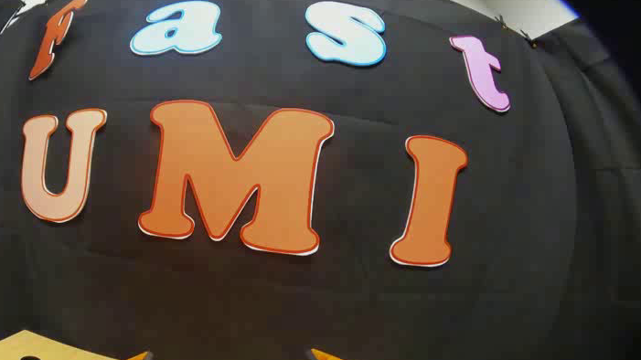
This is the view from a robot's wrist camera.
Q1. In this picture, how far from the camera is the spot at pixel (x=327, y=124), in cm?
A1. Its depth is about 57.7 cm.

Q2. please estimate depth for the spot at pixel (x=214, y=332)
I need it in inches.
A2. That's 19.7 in.

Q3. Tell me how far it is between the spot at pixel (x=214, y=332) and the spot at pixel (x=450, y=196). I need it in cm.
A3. Straight line: 61.0 cm.

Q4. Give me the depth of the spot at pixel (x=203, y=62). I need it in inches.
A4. About 22.0 in.

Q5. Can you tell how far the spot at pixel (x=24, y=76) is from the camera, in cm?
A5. Estimated at 48.1 cm.

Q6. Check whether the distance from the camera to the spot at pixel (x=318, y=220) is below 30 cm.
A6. no

